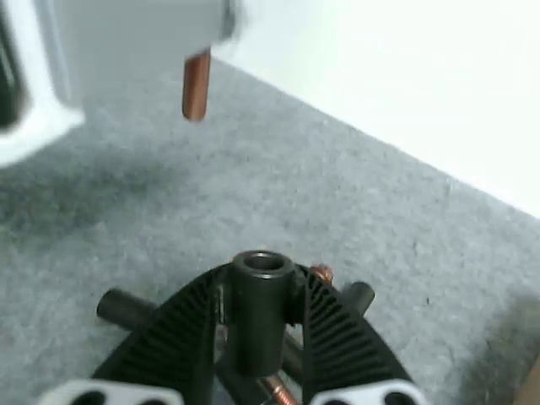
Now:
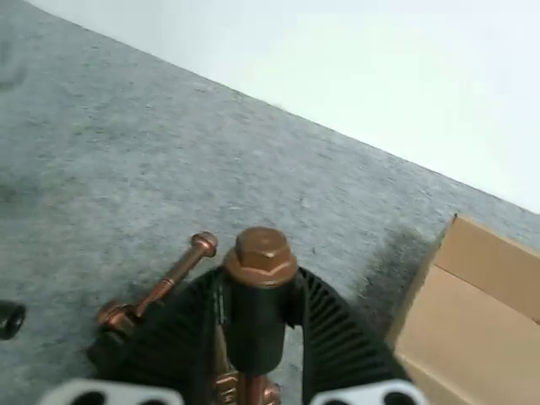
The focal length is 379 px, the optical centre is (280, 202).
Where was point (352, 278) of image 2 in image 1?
[469, 338]
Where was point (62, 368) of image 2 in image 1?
hidden
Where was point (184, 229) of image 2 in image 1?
[301, 258]
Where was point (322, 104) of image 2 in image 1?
[441, 147]
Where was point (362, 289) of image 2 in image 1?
[480, 353]
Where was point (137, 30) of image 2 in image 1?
[265, 64]
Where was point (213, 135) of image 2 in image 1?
[328, 168]
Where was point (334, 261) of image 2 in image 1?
[450, 317]
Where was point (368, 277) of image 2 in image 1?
[487, 339]
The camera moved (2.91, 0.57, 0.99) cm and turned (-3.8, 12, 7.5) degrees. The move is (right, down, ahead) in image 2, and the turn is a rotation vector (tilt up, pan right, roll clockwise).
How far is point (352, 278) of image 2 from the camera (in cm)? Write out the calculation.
In image 1: (469, 338)
Lens distortion: small
Corrected for the turn = (469, 338) rotated by (3.8, -12, -7.5) degrees = (388, 283)
Parallax in x = 388 − 352 = 36 px
Pixels from centre = 388 − 280 = 108 px
Depth = (focal length × move right − pixels from centre × move ahead) / parallax = (379 × 2.91 − 108 × 0.99) / 36 = (1102.89 − 106.92) / 36 = 995.97 / 36 = 27.7 cm
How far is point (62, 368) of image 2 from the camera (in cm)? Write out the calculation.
In image 1: hidden, so can't triangulate
Estimated depth ≈ 18.7 cm
